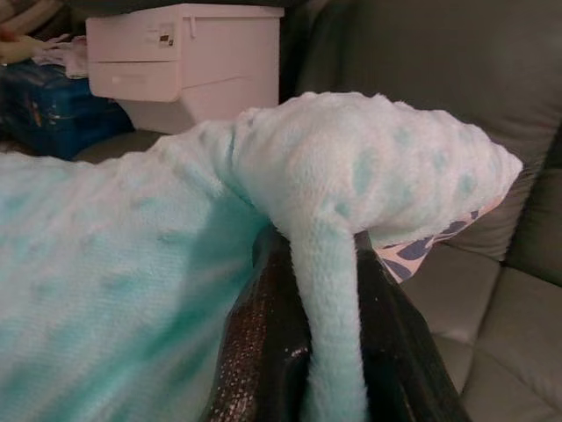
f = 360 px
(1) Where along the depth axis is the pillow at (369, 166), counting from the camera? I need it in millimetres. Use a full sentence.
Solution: In this image, the depth of the pillow at (369, 166) is roughly 77 millimetres.
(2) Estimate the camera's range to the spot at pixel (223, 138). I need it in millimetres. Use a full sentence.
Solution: The spot at pixel (223, 138) appears at a camera distance of 118 millimetres.
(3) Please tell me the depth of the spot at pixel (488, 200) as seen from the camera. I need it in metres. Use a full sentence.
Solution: The range from the camera to the spot at pixel (488, 200) is 0.122 metres.
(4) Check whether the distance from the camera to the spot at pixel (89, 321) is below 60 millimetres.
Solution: Nope.
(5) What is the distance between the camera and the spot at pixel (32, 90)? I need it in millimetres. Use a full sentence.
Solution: In this image, the depth of the spot at pixel (32, 90) is roughly 956 millimetres.
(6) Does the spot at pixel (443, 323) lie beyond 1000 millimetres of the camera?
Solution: Nope.
